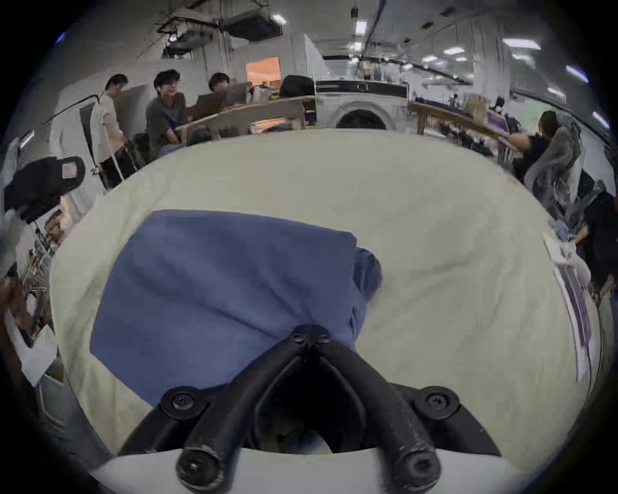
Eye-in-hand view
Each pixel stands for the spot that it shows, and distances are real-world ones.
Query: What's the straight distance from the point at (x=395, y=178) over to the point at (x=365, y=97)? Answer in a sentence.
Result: My estimate is 97.5 centimetres.
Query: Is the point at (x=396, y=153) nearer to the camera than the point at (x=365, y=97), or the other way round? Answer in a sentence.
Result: The point at (x=396, y=153) is closer to the camera.
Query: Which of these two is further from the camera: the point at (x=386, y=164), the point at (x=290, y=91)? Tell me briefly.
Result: Looks like the point at (x=290, y=91).
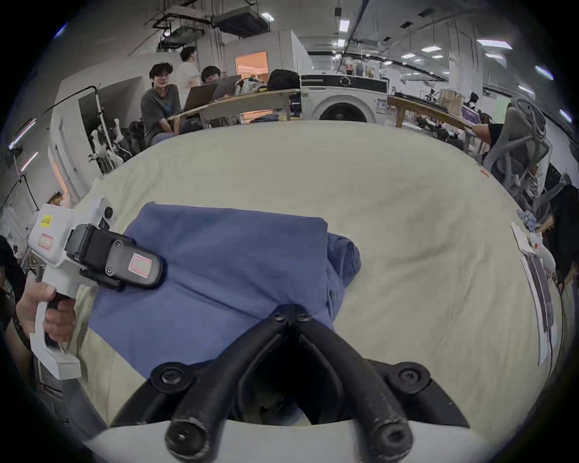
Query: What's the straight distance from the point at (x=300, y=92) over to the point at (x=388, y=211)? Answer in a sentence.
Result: My estimate is 113.8 centimetres.
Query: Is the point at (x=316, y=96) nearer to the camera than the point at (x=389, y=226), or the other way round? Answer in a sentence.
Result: The point at (x=389, y=226) is closer to the camera.
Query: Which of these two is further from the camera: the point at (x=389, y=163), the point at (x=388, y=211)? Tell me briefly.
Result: Looks like the point at (x=389, y=163).
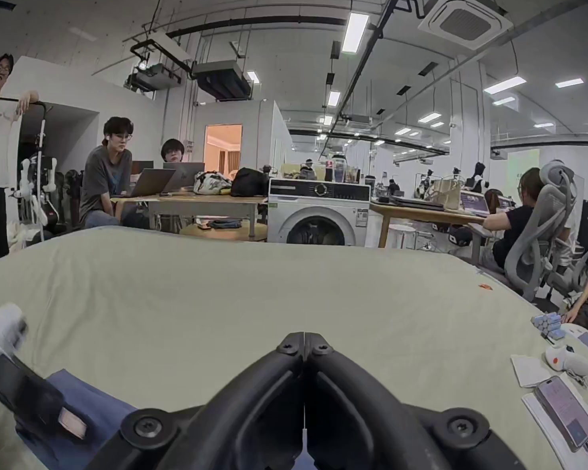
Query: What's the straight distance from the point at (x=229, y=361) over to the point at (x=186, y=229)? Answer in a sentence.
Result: My estimate is 169.4 centimetres.
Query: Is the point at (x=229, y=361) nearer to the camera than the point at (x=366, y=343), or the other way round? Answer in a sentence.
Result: The point at (x=229, y=361) is closer to the camera.
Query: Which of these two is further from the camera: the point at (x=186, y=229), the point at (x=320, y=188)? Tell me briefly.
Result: Looks like the point at (x=186, y=229).
